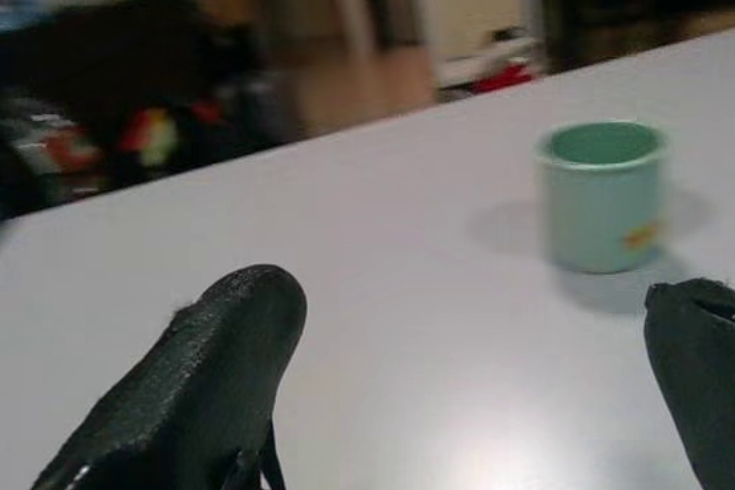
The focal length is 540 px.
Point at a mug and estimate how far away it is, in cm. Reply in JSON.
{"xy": [581, 191], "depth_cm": 31.9}
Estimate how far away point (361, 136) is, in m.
0.68
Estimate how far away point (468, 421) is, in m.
0.27
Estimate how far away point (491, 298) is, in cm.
35.0
